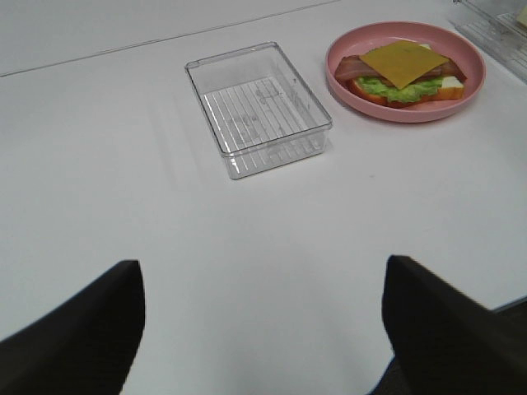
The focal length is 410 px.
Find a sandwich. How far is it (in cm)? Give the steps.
Position in the image: (401, 74)
Opposite edges: (340, 83), (457, 65)
Size in the image = √((457 - 340)² + (83 - 65)²) = 118 px
Physical size ≈ 15.7 cm
Distance = focal length × physical size / size in the image = 410 × 15.7 / 118 = 54.6 cm
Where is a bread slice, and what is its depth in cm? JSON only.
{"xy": [450, 90], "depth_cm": 52.5}
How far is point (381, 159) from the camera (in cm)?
48.4
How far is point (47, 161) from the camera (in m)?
0.51
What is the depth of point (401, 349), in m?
0.11
